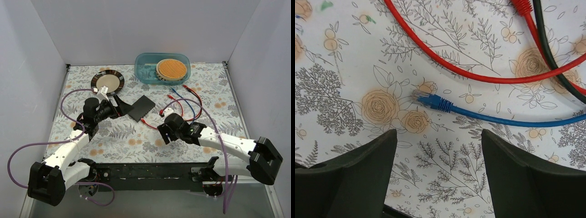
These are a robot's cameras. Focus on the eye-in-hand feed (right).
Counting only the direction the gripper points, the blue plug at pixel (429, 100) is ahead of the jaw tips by 4.6 cm.
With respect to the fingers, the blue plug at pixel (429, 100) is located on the left.
